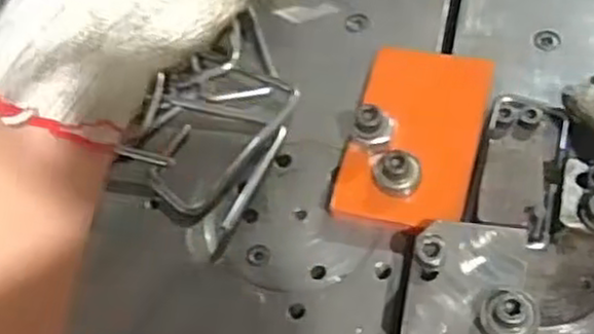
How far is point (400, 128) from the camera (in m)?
0.435
